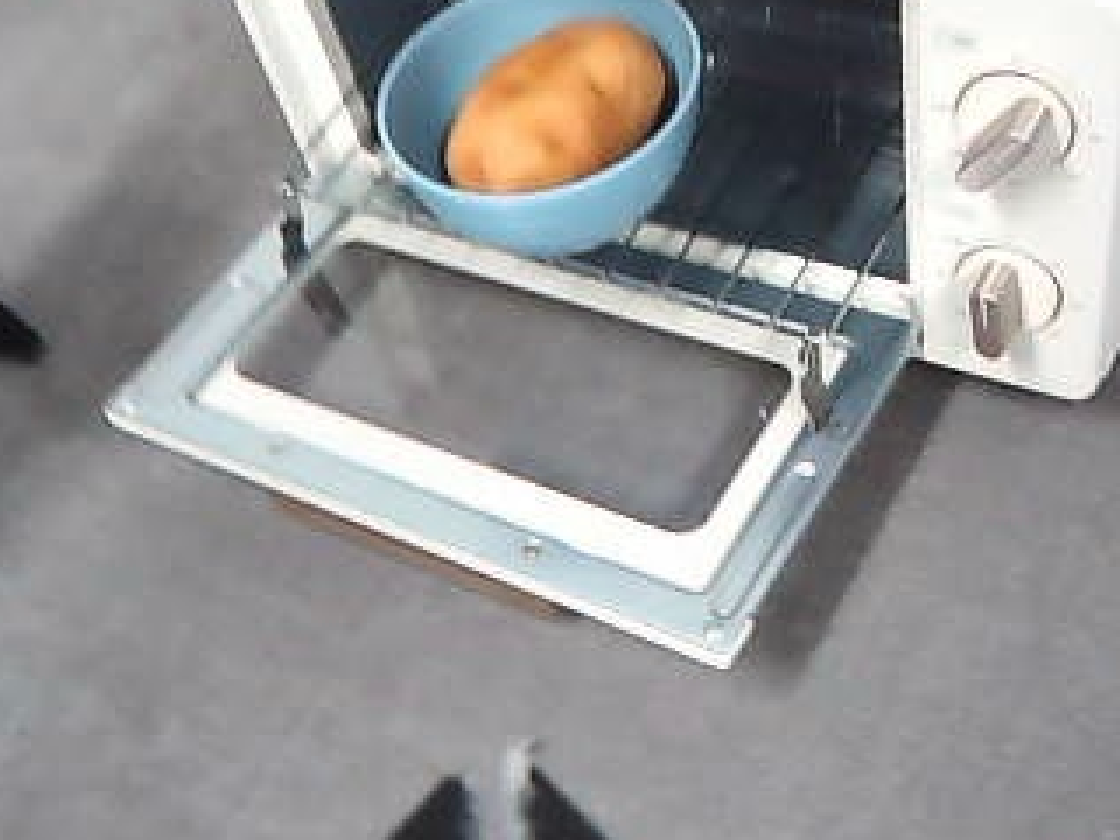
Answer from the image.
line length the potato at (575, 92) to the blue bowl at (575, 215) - 45 mm
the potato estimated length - 88 mm
